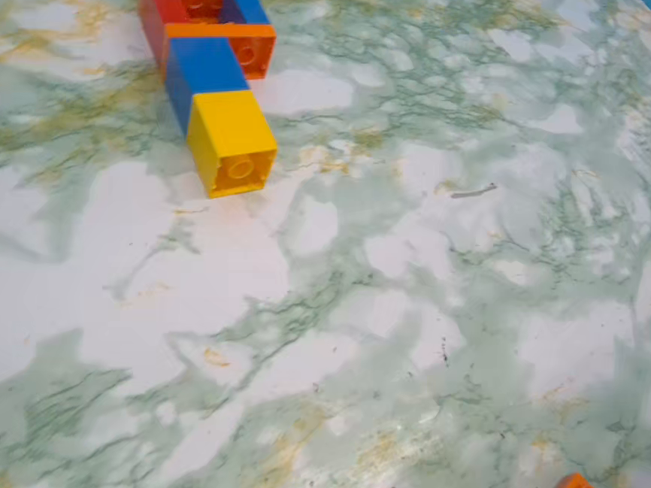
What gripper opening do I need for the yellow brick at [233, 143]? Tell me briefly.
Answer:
1.6 inches or so.
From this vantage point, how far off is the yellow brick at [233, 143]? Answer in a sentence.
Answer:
The depth is 9.7 inches.
